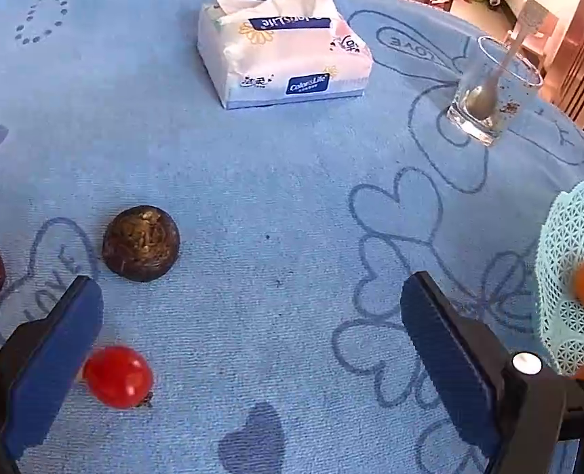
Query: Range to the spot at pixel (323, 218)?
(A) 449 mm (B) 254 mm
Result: B
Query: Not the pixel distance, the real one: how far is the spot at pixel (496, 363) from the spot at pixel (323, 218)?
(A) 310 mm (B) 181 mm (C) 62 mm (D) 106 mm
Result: B
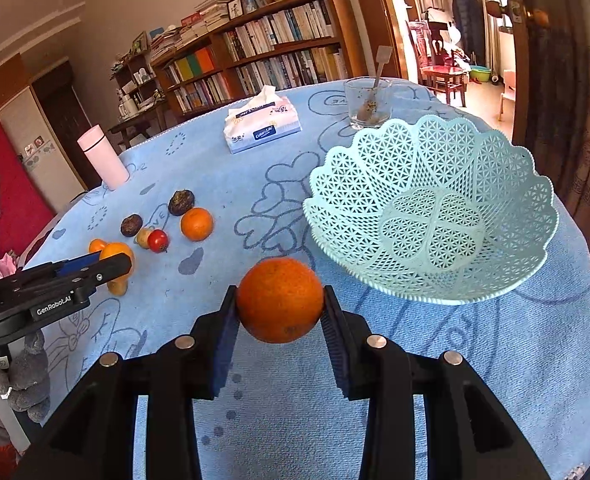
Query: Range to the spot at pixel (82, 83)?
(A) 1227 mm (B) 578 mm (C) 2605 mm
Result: C
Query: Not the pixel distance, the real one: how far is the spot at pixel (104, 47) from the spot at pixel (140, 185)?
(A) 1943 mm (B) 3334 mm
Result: B
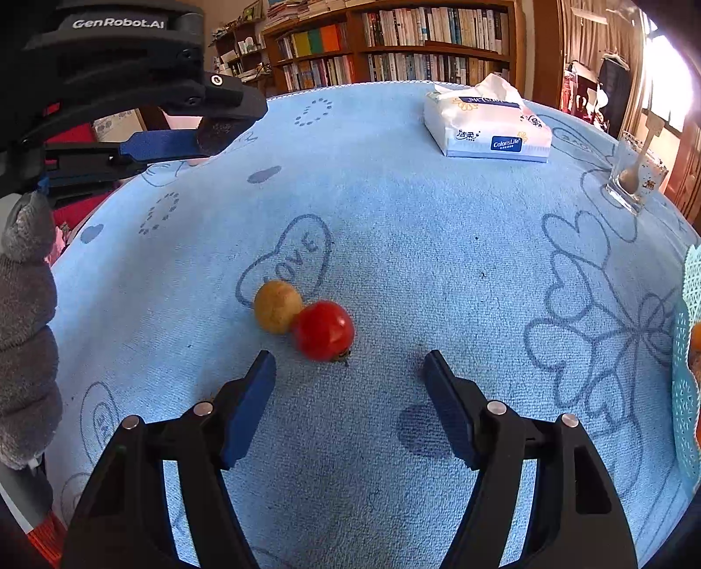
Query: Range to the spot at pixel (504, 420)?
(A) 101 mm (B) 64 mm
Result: B
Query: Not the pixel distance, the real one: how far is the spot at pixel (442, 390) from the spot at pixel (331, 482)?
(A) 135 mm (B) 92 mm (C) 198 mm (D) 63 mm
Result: D
